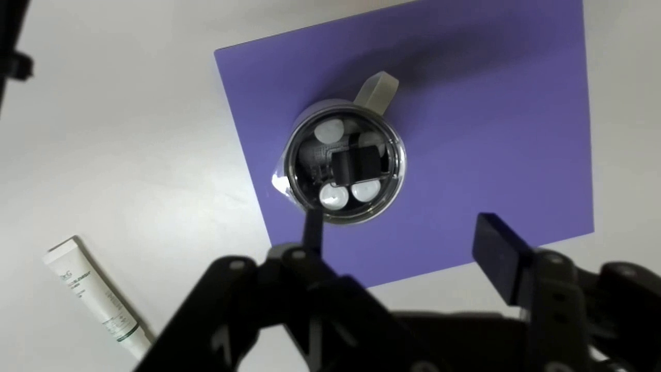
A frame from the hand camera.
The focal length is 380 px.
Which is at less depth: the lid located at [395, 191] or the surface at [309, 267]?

surface at [309, 267]

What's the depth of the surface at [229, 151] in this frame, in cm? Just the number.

35.2

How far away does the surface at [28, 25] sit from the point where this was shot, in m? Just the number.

0.313

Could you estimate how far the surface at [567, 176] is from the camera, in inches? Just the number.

15.1

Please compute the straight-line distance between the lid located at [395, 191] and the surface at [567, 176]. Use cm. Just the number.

22.1

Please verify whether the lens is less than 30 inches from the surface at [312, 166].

yep

